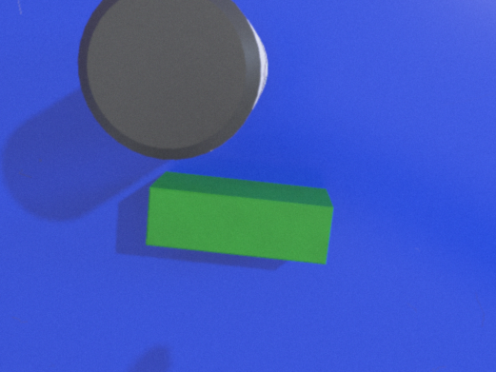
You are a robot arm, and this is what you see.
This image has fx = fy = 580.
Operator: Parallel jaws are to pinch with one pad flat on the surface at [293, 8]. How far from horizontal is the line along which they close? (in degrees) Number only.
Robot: 90
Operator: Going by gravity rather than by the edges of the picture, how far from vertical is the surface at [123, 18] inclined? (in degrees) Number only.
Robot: 90
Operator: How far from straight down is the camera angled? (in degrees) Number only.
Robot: 12
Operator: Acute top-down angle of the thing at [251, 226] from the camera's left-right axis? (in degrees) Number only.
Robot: 6
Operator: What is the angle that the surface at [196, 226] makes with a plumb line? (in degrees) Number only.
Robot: 90
